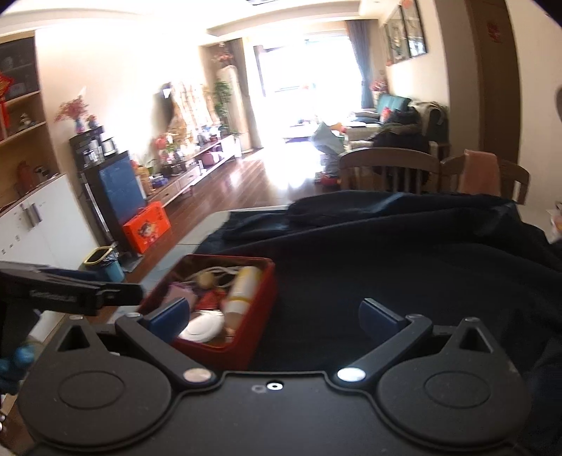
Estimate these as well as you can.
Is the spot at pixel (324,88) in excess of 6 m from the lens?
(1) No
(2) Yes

1

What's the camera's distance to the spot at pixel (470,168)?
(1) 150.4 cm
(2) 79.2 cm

2

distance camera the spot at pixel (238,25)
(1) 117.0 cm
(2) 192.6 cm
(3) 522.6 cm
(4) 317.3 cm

4

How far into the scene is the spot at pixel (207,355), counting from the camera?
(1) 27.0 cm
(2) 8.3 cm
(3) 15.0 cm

1

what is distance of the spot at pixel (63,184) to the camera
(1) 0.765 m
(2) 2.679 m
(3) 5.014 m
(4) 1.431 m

4

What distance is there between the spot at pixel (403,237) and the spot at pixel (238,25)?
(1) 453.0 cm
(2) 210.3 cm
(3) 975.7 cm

1

